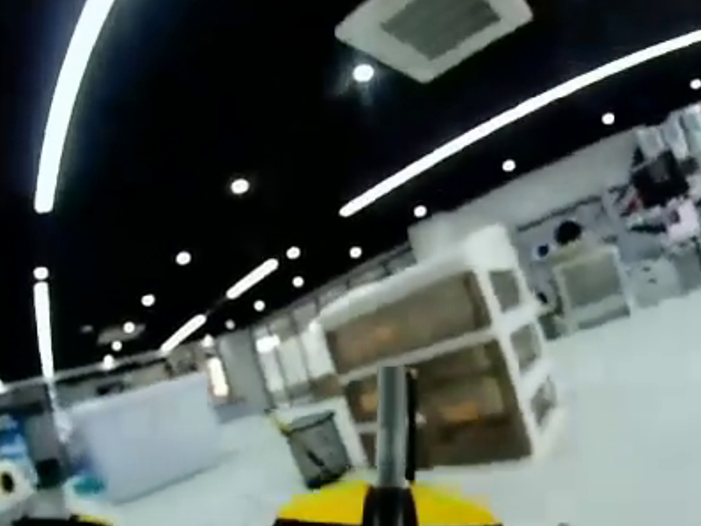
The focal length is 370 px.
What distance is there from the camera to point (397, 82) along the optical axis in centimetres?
273.0

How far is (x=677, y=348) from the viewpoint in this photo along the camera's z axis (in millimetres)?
392

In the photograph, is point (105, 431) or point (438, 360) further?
point (105, 431)

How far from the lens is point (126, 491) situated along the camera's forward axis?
63.8cm

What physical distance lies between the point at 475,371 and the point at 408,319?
0.295 feet

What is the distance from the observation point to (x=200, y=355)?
592.1cm

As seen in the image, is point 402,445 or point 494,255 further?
point 494,255

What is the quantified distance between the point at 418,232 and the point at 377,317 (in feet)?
19.615

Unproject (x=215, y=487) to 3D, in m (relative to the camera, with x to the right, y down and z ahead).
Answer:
(-0.282, 0.428, 0.608)

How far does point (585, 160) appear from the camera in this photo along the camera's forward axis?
15.043 ft

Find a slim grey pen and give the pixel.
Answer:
(392, 456)

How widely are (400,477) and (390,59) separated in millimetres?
2488

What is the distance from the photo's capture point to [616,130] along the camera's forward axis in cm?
429.1

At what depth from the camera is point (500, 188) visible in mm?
5481

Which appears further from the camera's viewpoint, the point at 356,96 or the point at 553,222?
the point at 553,222

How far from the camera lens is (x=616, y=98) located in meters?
3.547

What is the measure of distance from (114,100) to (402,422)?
2600mm

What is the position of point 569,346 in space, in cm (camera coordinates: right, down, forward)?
(52.3, 19.1, 77.5)
